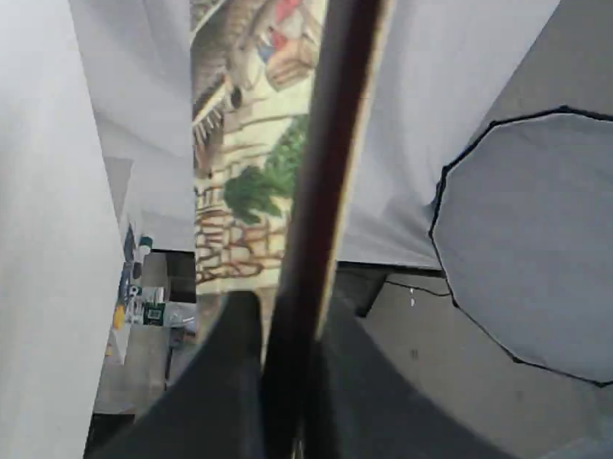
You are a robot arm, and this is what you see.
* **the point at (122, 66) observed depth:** 5.0 feet
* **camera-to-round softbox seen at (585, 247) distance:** 6.5 feet
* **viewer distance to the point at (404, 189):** 6.7 feet
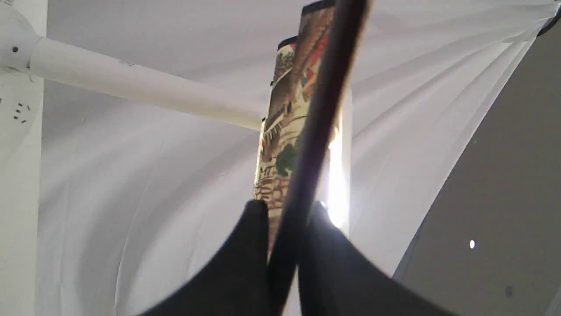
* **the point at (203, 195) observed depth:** 4.5 feet
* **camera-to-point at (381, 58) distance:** 4.1 feet
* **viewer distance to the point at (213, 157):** 4.4 feet
